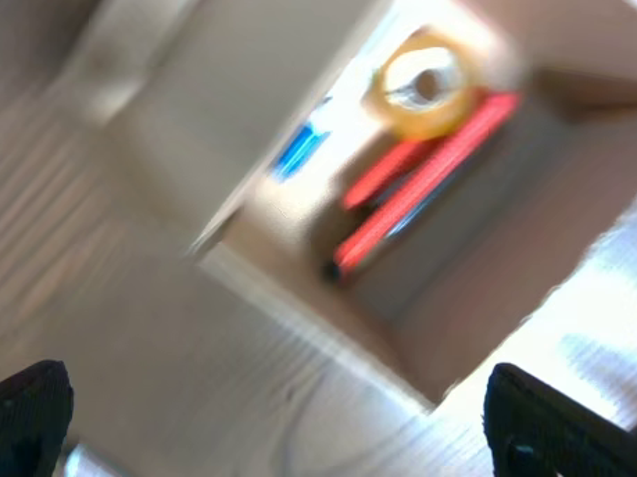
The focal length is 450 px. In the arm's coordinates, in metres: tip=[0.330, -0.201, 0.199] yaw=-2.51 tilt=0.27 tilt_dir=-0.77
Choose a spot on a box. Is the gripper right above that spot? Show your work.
Box: pixel (569, 46)
Where the gripper would land: (282, 221)
Offset right in the picture ≈ 0.147 m
Offset up in the picture ≈ 0.102 m
Picture right, in the arm's axes = (cos(yaw), sin(yaw)) = (cos(-2.51), sin(-2.51)) = (-0.807, -0.590)
Picture up, in the arm's axes = (-sin(yaw), cos(yaw)) = (0.590, -0.807)
Move = offset right * picture right + offset up * picture up = 0.147 * (-0.807, -0.590) + 0.102 * (0.590, -0.807) = (-0.058, -0.169) m
Goal = tip + move = (0.330, -0.201) + (-0.058, -0.169) = (0.272, -0.370) m
Length of the move = sqrt((-0.058)^2 + (-0.169)^2) = 0.179 m
Lined up (within 0.02 m)? 0.179 >= 0.02, so no
